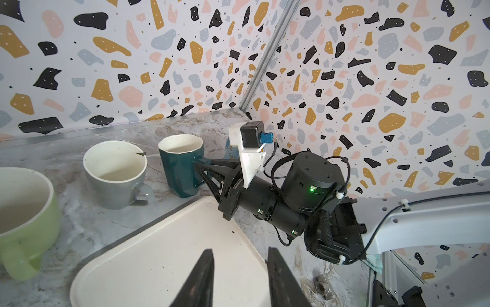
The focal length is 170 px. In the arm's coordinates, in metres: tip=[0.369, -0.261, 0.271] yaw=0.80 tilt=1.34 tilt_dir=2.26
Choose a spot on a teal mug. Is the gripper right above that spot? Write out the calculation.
Teal mug: pixel (181, 171)
Where the gripper would land: below the image
Error right in the image ≈ -0.048 m
Error up in the image ≈ 0.196 m
Image right, in the arm's axes = (cos(yaw), sin(yaw)) = (cos(0.80), sin(0.80)) = (0.697, 0.717)
Image up, in the arm's axes = (-sin(yaw), cos(yaw)) = (-0.717, 0.697)
Move = error right × image right + error up × image up = -0.048 × (0.697, 0.717) + 0.196 × (-0.717, 0.697) = (-0.174, 0.102) m
New position = tip + move = (0.369, -0.261) + (-0.174, 0.102) = (0.195, -0.159) m
Length of the move = √((-0.174)² + 0.102²) = 0.202 m
Lined up (within 0.02 m)? 0.202 ≥ 0.02, so no
